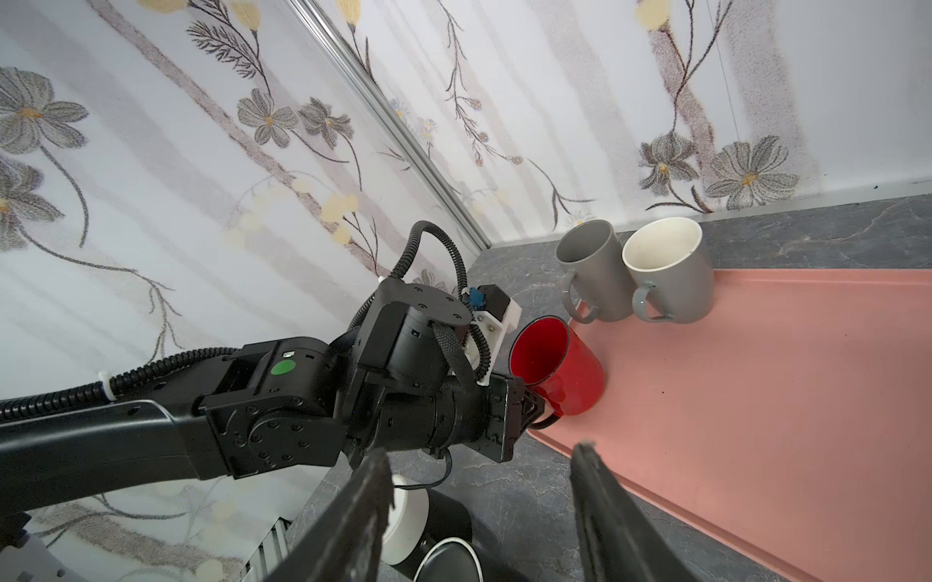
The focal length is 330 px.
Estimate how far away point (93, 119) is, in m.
0.497
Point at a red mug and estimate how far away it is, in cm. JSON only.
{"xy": [568, 380], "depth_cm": 35.7}
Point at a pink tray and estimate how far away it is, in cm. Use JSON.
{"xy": [758, 419], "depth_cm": 29.3}
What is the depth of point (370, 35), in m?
0.646
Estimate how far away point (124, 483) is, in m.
0.200
